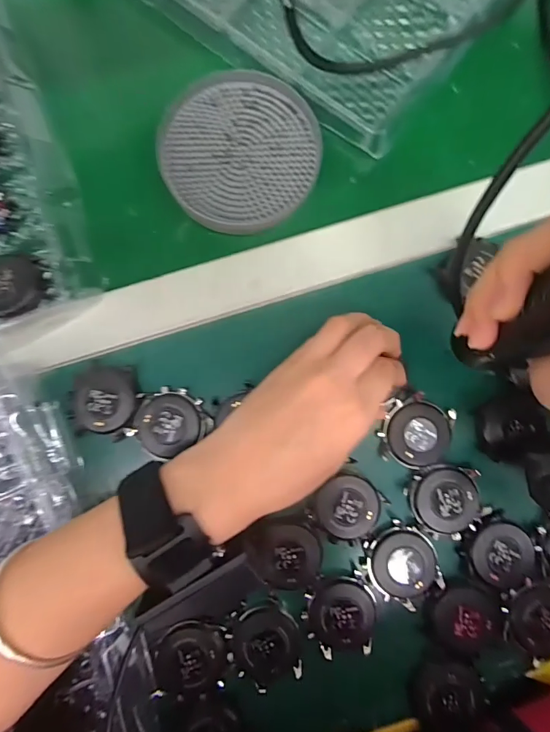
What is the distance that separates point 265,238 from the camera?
0.986ft

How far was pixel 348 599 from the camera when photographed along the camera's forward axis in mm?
267

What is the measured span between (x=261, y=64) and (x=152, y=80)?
0.357 feet

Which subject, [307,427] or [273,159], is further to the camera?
[273,159]

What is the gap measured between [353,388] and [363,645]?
0.584ft

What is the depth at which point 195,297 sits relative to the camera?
0.292 meters

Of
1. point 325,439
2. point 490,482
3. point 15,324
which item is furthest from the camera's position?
point 490,482

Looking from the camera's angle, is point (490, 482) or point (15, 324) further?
point (490, 482)

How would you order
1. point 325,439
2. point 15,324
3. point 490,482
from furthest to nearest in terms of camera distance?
point 490,482 > point 15,324 > point 325,439

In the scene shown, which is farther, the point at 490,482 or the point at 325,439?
the point at 490,482

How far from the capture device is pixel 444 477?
0.273m

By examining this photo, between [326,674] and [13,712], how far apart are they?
198mm

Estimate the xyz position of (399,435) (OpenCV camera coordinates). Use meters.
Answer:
(0.084, 0.047, 0.274)

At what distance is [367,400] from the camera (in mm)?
214

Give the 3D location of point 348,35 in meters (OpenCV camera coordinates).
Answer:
(0.056, -0.251, 0.308)

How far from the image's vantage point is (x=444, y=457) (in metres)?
0.275

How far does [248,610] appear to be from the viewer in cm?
27.1

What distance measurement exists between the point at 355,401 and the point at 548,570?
193 millimetres

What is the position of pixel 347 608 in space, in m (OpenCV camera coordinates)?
(0.047, 0.158, 0.265)

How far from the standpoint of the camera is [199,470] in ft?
0.697

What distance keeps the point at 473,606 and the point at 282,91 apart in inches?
15.15

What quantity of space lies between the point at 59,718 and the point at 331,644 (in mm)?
169

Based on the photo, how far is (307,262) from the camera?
292mm
